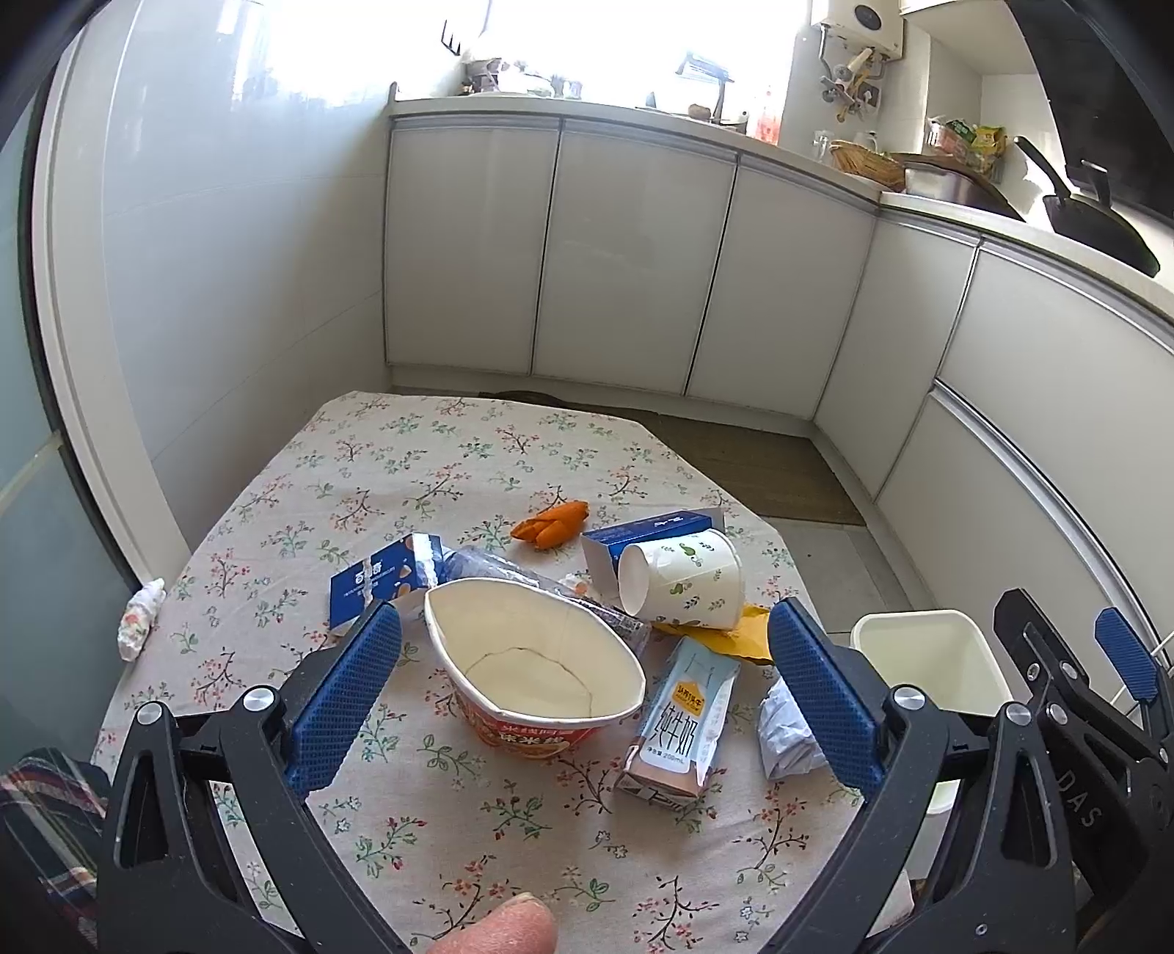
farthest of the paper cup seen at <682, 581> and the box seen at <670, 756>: The paper cup.
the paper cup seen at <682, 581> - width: 6.4 centimetres.
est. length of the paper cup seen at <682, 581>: 9.3 centimetres.
